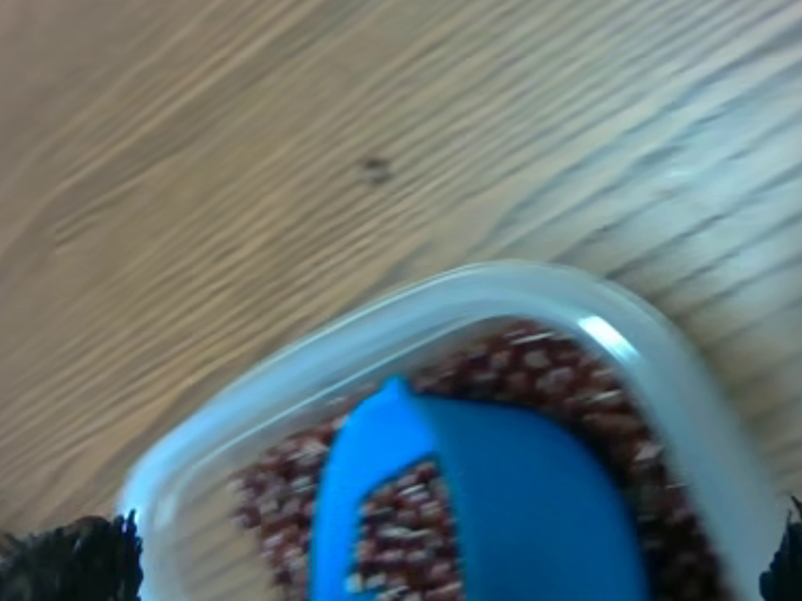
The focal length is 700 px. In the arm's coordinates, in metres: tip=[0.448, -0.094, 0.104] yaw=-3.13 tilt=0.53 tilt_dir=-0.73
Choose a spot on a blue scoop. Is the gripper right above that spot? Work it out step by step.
Blue scoop: at (554, 576)
Going straight down, the gripper lands at: (581, 433)
Gap right in the image ≈ 0.002 m
Gap up in the image ≈ -0.023 m
Image right, in the arm's axes = (cos(yaw), sin(yaw)) = (cos(-3.13), sin(-3.13)) = (-1.000, -0.012)
Image up, in the arm's axes = (-sin(yaw), cos(yaw)) = (0.012, -1.000)
Move = gap right × image right + gap up × image up = 0.002 × (-1.000, -0.012) + (-0.023) × (0.012, -1.000) = (-0.002, 0.023) m
Target = tip + move = (0.448, -0.094) + (-0.002, 0.023) = (0.446, -0.071) m
Length of the move = √((-0.002)² + 0.023²) = 0.023 m
Lined up (within 0.02 m)? 0.023 ≥ 0.02, so no
